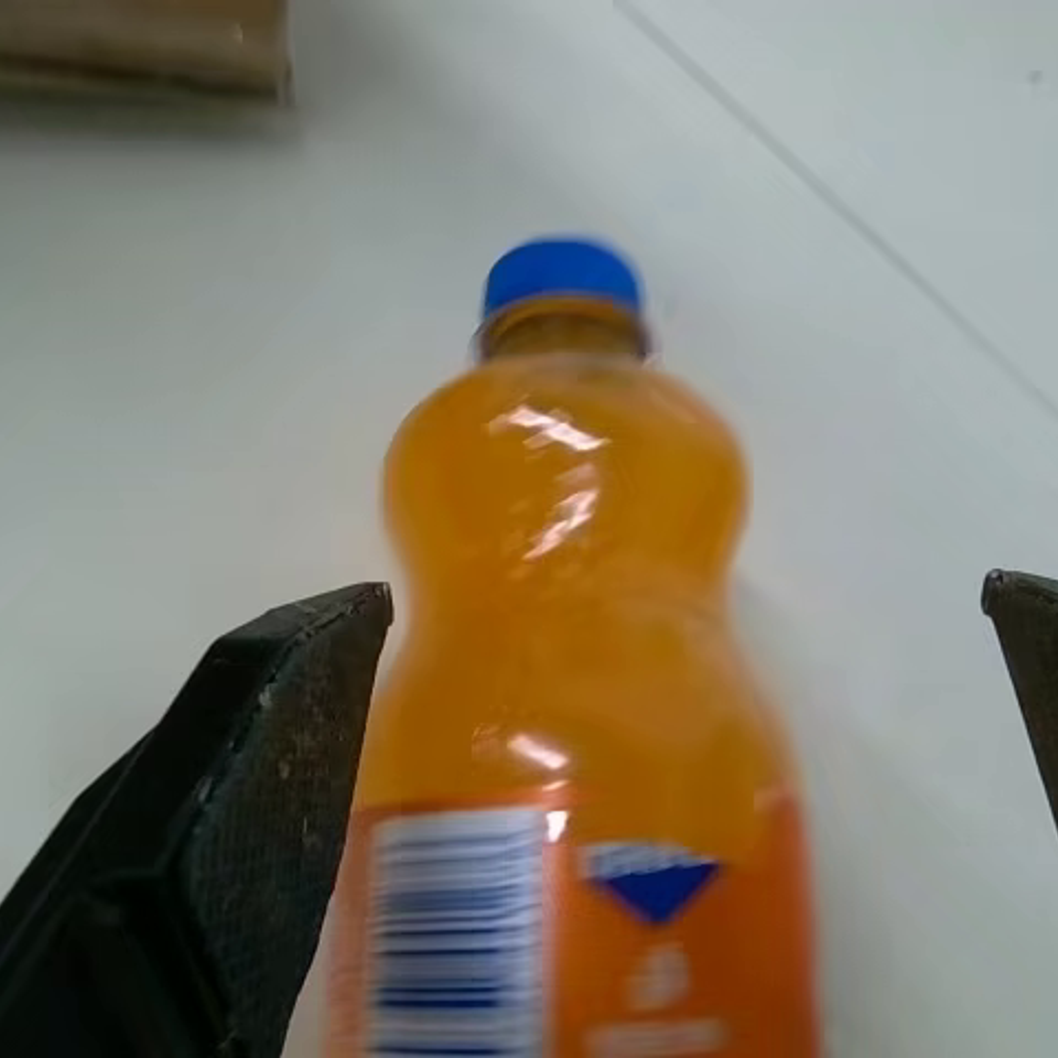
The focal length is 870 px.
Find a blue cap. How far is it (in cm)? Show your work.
Position in the image: (547, 258)
Endpoints: (487, 278), (632, 274)
Size in the image = sqrt((632 - 487)^2 + (278 - 274)^2) = 145 px
True size: about 2.4 cm
Distance = focal length * true size / size in the image = 870 * 2.4 / 145 = 14.4 cm
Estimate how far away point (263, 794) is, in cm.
6.9
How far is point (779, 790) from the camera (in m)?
0.114
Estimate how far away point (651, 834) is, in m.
0.097
